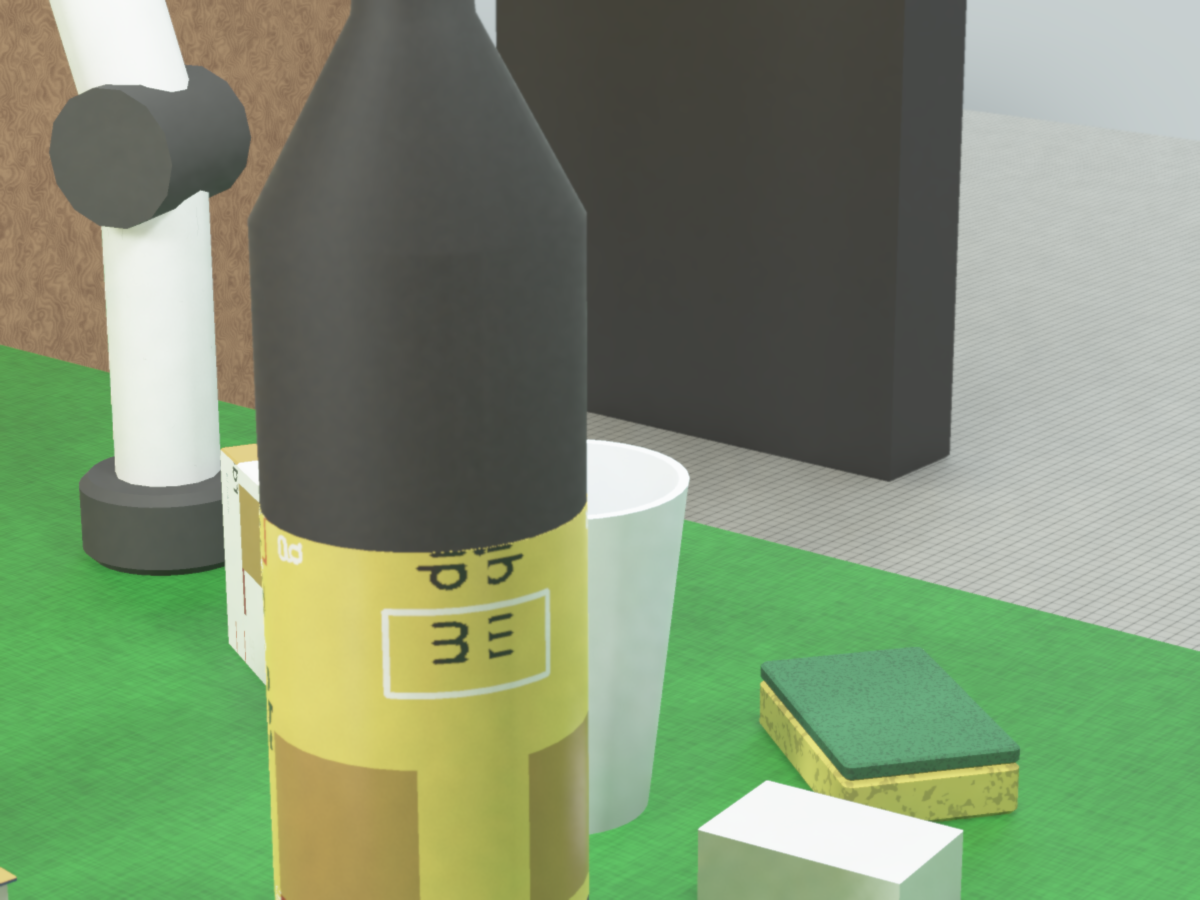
The z-distance from the camera to the sponge located at (x=890, y=734) is 36.1 in.
The z-distance from the camera to the surface at (x=133, y=226) is 43.2 in.
The z-distance from the camera to the surface at (x=598, y=565) is 33.9 in.
The z-distance from the camera to the surface at (x=106, y=35) is 42.8 in.
